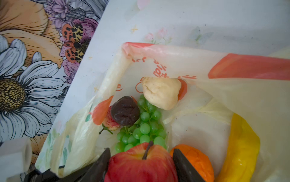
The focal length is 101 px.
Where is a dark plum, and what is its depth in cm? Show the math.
Location: (125, 112)
Endpoints: (117, 100), (132, 124)
Apparent span = √((132 − 117)² + (124 − 100)²) = 28 px
Physical span ≈ 5.5 cm
Distance = focal length × physical span / apparent span = 101 × 5.5 / 28 = 19.8 cm
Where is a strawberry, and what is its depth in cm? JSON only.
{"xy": [110, 123], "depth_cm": 22.9}
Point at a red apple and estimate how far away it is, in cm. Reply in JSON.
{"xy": [141, 165], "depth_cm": 7.0}
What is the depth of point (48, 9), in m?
0.348
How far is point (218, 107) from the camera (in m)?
0.185
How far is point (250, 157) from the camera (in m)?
0.131
